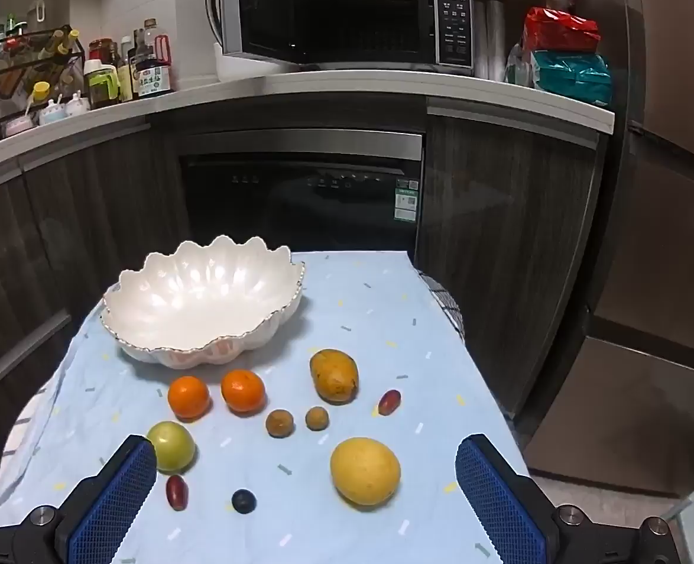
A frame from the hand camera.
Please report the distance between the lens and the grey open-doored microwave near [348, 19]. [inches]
About 28.6 in
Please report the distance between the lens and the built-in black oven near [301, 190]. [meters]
About 0.749 m
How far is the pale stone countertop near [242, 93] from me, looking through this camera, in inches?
About 25.5 in
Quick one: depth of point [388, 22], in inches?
About 27.9 in
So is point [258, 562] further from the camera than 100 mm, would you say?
Yep
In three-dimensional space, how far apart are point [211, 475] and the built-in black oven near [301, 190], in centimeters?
About 59.8 cm
